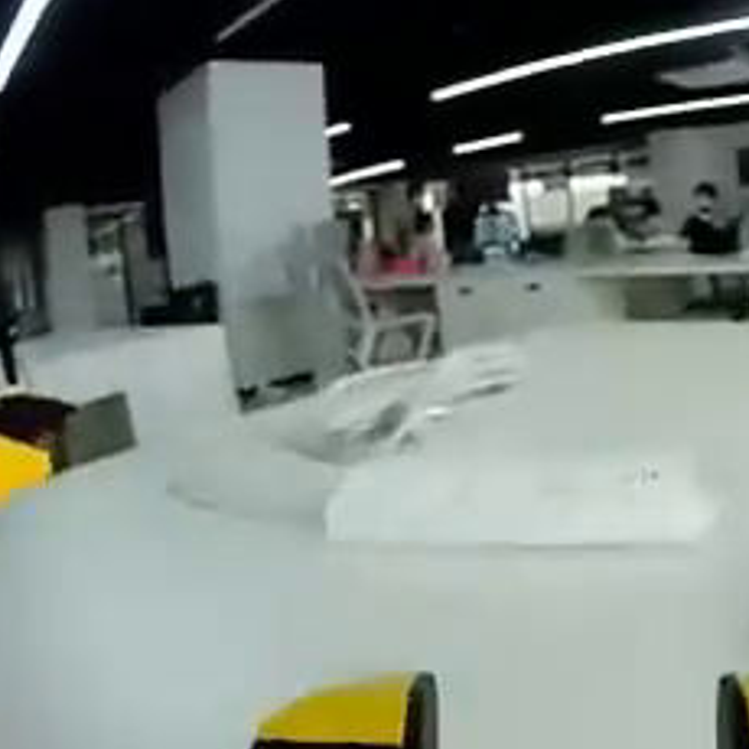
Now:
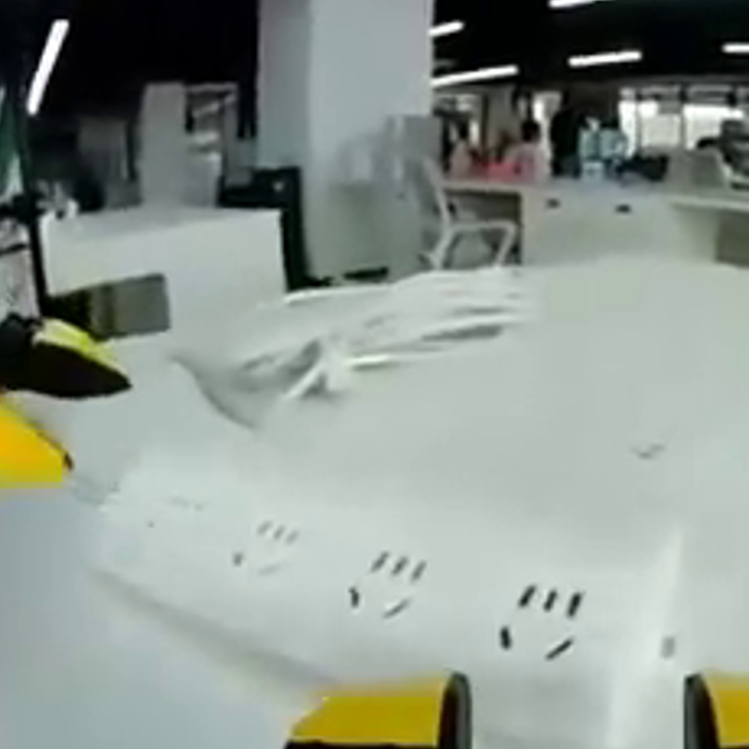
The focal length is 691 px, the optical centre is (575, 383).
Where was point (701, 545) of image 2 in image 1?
[702, 471]
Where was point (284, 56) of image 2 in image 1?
[189, 173]
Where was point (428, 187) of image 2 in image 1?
[346, 288]
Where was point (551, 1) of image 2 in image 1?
[434, 93]
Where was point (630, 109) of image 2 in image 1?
[517, 189]
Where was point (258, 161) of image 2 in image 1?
[172, 279]
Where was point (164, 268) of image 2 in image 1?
[124, 386]
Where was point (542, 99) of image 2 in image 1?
[431, 189]
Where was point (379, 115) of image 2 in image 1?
[286, 222]
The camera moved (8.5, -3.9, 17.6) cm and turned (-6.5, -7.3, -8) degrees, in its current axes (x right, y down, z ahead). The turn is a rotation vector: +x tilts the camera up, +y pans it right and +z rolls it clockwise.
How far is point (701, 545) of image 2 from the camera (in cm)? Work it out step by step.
In image 1: (702, 471)
Lens distortion: small
With the camera's turn undone = (702, 471) rotated by (6.5, 7.3, 8) degrees = (785, 417)
Shift in y = 417 - 545 = -128 px
Pixels from centre = 417 - 383 = 34 px
Depth = (focal length * move down - pixels from centre * move ahead) / shift = (691 * (-3.9) - 34 * 17.6) / (-128) = (-2694.9 - 598.4) / (-128) = -3293.3 / (-128) = 25.7 cm
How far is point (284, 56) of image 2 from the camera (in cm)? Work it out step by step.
In image 1: (189, 173)
Lens distortion: too large to triangulate
Depth ~ 410.5 cm
